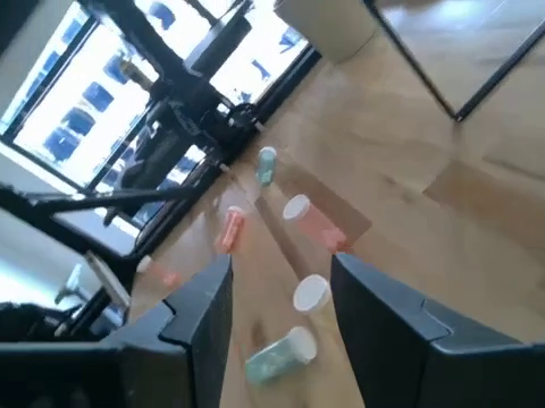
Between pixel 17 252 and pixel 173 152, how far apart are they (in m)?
2.295

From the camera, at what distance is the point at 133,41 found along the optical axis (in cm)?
57.0

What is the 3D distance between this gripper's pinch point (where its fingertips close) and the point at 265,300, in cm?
29.0

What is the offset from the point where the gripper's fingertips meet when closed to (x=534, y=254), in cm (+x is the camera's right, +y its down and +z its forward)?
(14.9, 1.1, 11.3)

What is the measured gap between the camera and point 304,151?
21.12 inches

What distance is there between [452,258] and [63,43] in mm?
3540

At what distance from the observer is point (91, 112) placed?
3.233m

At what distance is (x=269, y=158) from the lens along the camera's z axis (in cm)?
58.5

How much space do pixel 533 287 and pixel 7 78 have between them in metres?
3.747

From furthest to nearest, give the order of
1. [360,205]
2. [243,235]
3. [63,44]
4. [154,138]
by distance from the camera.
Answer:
[63,44]
[154,138]
[243,235]
[360,205]

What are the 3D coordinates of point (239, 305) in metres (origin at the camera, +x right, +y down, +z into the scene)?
(-0.039, 0.116, 0.419)

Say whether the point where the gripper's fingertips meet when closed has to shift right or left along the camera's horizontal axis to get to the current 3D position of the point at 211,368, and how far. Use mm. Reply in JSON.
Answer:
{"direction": "left", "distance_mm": 17}

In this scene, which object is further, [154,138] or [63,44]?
[63,44]

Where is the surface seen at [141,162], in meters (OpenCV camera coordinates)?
(-0.409, -0.129, 1.127)

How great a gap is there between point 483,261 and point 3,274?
123.50 inches

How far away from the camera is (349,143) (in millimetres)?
459

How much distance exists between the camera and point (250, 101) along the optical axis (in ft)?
2.578

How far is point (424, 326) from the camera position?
0.215 ft

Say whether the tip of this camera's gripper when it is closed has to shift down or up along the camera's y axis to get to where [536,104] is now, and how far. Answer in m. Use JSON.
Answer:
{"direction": "up", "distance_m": 0.094}

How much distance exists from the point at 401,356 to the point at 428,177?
0.283 metres

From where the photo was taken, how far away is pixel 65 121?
319.2cm

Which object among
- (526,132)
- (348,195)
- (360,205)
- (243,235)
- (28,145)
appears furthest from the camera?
(28,145)

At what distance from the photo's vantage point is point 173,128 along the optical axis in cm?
111.7

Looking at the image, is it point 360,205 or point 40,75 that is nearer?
point 360,205

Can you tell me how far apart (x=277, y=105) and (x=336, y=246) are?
0.472m

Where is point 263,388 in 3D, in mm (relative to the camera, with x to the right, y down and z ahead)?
(-8, 158, 313)

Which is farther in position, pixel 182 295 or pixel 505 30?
pixel 505 30
